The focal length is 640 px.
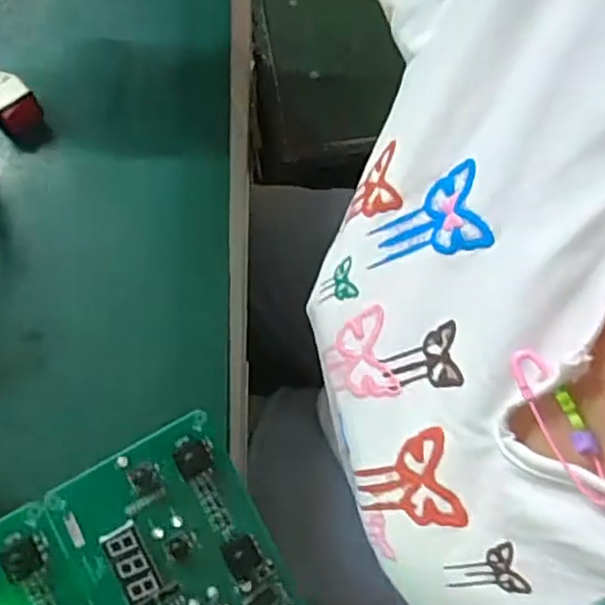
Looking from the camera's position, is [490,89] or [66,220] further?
[66,220]

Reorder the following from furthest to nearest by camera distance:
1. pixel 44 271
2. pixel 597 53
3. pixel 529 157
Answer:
1. pixel 44 271
2. pixel 529 157
3. pixel 597 53

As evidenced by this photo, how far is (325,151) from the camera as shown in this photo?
79.8cm

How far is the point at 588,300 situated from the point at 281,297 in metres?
0.494

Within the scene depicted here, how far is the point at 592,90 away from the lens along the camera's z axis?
22.9cm

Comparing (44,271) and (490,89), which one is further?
(44,271)

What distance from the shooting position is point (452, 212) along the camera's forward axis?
282 mm

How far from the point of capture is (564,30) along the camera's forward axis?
23.8 centimetres

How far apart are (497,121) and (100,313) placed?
282 millimetres

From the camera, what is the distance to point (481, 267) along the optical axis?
27.3cm

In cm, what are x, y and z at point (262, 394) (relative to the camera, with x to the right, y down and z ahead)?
(-4.2, 9.1, 67.0)

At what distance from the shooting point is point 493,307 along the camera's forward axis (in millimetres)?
267

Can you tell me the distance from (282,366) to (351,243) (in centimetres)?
38.1

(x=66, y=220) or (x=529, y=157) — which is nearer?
(x=529, y=157)

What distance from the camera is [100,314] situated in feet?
1.397

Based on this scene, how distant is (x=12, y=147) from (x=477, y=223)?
33.3 centimetres

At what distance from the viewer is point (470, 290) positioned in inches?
10.93

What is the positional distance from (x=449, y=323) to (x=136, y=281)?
0.237 m

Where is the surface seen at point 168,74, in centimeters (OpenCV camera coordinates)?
(-10.4, -17.8, 48.0)

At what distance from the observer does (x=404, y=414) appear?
0.987 ft

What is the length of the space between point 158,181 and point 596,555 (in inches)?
13.62

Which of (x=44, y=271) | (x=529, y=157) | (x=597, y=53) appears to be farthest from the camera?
(x=44, y=271)

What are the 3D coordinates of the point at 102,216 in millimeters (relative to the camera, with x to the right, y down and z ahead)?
(-140, -62, 439)
